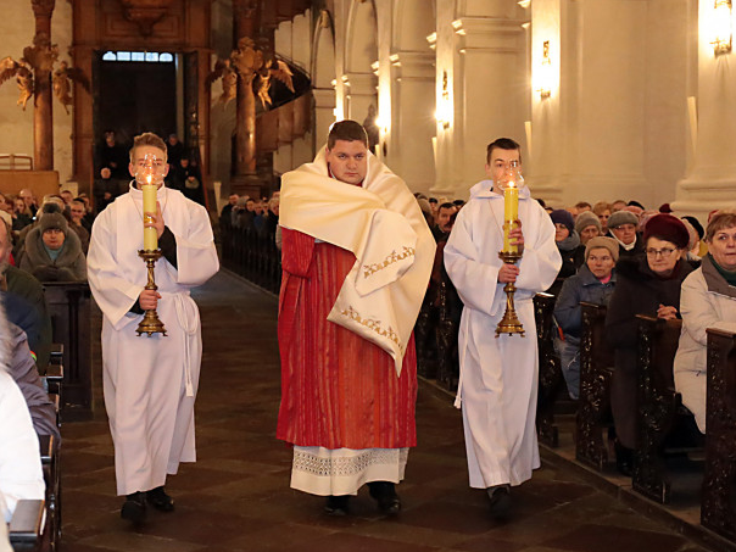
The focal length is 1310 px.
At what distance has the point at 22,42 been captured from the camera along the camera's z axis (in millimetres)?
30155

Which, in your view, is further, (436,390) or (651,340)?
(436,390)

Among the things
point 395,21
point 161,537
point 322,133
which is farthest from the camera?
point 322,133

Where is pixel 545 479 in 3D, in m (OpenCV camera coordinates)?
(0.94, 1.08, 6.92)

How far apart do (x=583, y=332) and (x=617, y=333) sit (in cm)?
62

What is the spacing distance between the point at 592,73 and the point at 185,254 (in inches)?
316

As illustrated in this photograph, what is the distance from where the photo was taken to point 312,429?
6.01 metres

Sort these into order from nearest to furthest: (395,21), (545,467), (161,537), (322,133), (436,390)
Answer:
(161,537) < (545,467) < (436,390) < (395,21) < (322,133)

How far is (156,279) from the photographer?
6.17m

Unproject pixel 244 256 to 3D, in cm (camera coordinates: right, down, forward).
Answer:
(-207, -33, 2193)

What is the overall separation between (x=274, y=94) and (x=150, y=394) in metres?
25.6

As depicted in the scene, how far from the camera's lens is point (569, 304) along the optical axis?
289 inches

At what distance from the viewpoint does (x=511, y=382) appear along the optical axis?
6.17 meters

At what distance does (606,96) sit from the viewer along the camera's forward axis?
1340cm

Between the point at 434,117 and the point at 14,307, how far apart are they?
15.2 m

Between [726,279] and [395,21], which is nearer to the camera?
[726,279]

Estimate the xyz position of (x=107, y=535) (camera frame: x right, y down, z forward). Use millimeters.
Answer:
(-1160, 1157, 5794)

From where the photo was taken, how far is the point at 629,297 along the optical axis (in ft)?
21.4

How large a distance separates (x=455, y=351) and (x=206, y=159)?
21.3 meters

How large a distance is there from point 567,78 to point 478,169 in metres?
4.73

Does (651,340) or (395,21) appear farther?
(395,21)

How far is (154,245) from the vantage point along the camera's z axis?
539cm

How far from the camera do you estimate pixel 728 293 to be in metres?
5.92
